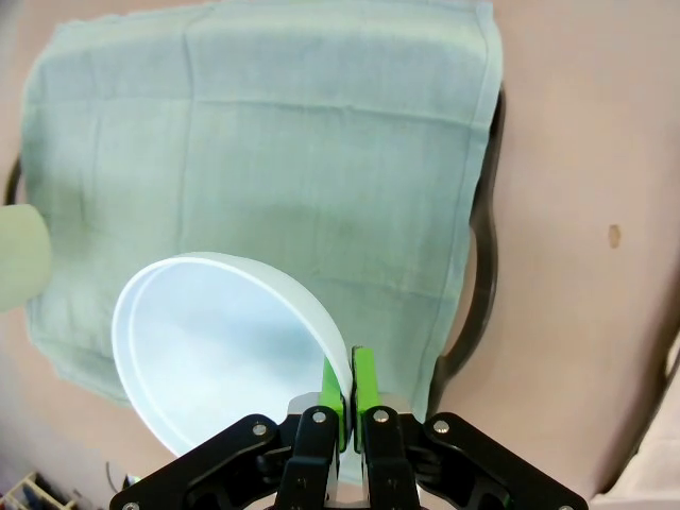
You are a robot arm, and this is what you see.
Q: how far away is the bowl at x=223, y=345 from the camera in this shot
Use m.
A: roughly 0.160 m
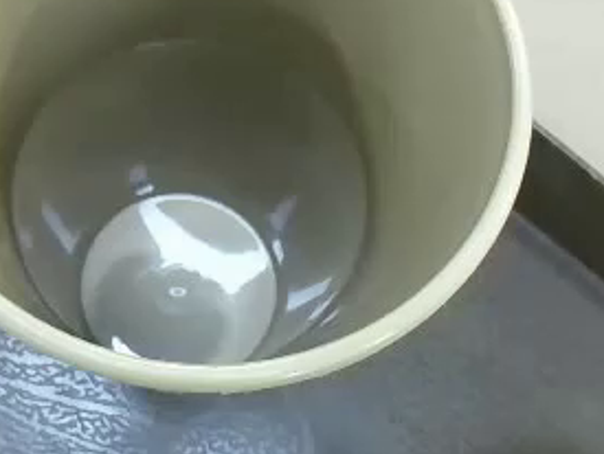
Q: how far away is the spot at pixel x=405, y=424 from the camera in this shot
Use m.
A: roughly 0.254 m
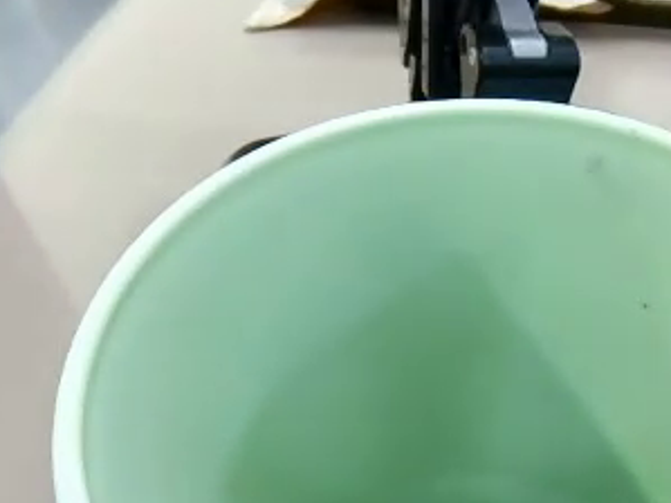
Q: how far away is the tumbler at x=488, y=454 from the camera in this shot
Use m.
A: roughly 0.150 m
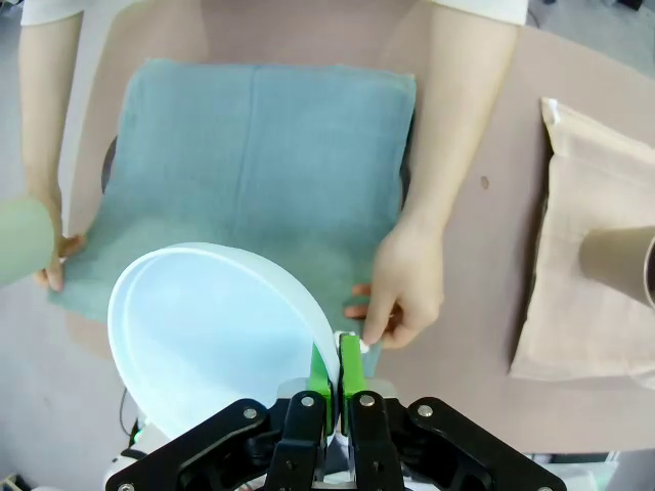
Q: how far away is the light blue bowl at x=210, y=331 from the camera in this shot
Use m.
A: roughly 0.157 m
